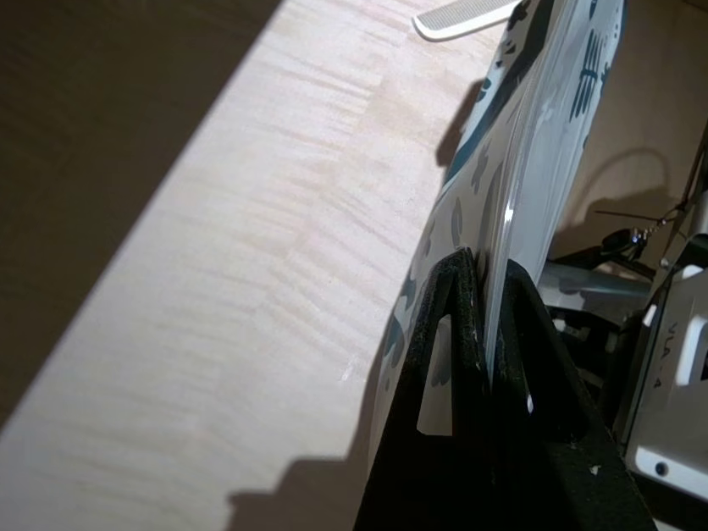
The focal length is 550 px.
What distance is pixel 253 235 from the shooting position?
0.313 metres

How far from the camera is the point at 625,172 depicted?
1.219 meters

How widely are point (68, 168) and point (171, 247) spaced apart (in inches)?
2.82

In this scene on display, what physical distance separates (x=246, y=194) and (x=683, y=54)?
4.691 ft

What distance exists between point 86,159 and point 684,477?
1.589ft

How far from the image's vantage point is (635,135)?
49.11 inches

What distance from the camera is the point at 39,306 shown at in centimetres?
29.6

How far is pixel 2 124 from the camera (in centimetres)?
32.6

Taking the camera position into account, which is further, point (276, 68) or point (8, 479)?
point (276, 68)

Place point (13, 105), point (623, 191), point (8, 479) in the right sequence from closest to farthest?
point (8, 479) → point (13, 105) → point (623, 191)

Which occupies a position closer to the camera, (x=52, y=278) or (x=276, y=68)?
(x=52, y=278)

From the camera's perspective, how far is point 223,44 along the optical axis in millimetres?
349

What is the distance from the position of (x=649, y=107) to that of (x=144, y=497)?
1385 millimetres

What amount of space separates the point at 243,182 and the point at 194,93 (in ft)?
0.207

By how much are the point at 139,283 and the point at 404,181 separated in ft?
0.507

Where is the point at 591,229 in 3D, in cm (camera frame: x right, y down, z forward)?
(53.2, -8.2, 117.3)

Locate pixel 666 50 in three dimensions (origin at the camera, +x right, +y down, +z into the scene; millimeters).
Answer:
(794, -549, 1314)

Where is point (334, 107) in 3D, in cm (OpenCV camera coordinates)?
(-1.0, -9.5, 34.0)

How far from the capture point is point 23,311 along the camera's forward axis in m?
0.296

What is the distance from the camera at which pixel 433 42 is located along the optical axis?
35.9cm

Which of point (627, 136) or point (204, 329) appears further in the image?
point (627, 136)

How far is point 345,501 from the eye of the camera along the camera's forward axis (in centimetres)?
27.4

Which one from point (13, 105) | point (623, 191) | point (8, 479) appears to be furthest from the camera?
point (623, 191)
